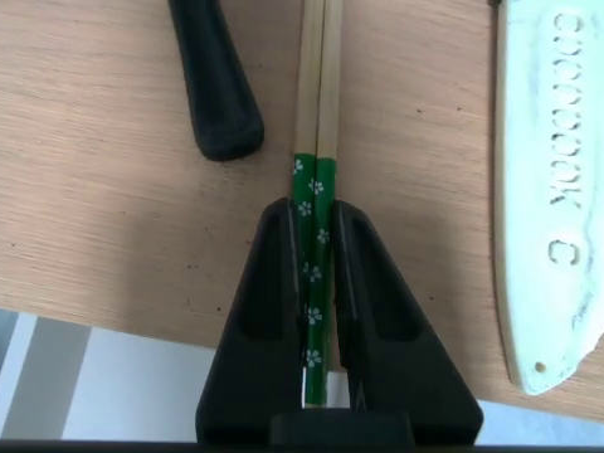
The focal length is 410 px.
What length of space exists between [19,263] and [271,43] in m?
0.120

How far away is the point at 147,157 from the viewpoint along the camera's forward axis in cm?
14.6

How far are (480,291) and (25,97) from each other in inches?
7.05

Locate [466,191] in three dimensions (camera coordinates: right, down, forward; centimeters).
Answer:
(5.9, -1.2, 15.1)

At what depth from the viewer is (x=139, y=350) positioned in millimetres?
502

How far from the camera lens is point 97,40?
0.518 ft

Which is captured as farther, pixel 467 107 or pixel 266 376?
pixel 467 107

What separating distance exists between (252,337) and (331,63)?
109 millimetres

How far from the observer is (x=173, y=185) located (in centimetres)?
14.4

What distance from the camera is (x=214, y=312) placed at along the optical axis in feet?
0.441

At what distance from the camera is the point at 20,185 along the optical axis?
5.48 inches

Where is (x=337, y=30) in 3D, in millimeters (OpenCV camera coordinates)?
(13, -73, 155)

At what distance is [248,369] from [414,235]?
0.089 m

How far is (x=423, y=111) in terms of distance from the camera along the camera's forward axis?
0.157 m

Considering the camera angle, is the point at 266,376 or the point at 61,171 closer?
the point at 266,376

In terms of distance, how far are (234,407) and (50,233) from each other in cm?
10.6

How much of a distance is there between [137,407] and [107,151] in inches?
17.31

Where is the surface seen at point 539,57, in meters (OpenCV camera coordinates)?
(0.086, -0.062, 0.153)

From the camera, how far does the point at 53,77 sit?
0.497ft

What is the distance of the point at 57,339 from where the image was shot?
0.418 metres

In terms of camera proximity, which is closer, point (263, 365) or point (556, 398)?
point (263, 365)
